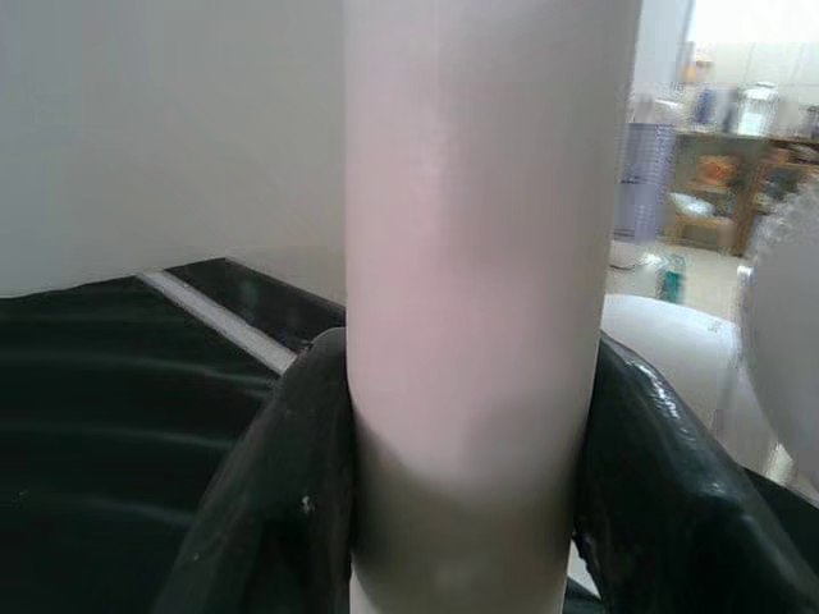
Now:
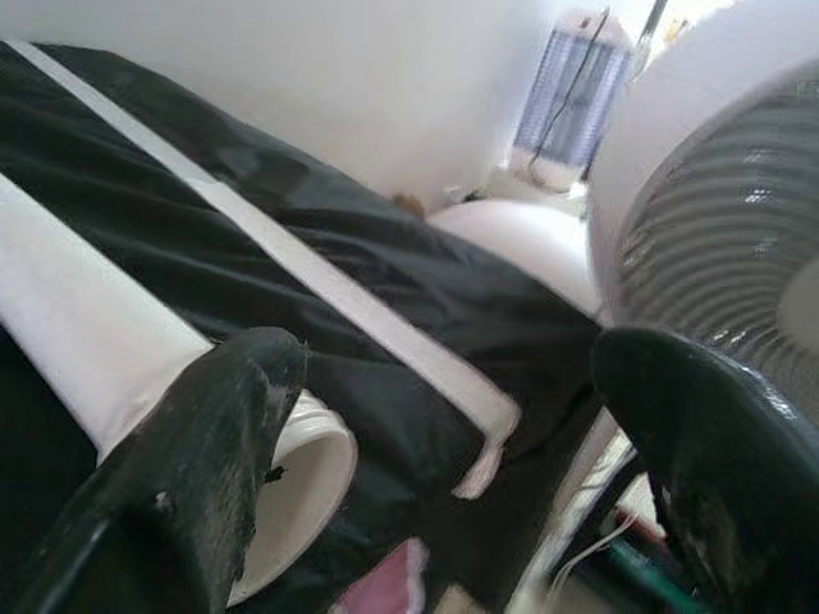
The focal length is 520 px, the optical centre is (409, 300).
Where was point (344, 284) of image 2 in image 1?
hidden
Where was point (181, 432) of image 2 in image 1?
on the gripper
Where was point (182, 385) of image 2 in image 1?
on the gripper
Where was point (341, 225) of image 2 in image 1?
hidden
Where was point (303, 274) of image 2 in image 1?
hidden
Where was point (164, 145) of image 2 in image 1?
hidden
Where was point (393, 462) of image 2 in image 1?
out of view
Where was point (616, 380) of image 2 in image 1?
on the gripper
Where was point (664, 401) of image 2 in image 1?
on the gripper
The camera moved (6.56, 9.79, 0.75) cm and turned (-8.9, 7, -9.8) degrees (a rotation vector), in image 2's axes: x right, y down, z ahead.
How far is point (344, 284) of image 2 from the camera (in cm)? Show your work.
In image 1: hidden, so can't triangulate
Depth ≈ 29.7 cm
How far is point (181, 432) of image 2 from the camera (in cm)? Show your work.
In image 1: it moves with the camera, so can't triangulate
Depth ≈ 6.2 cm
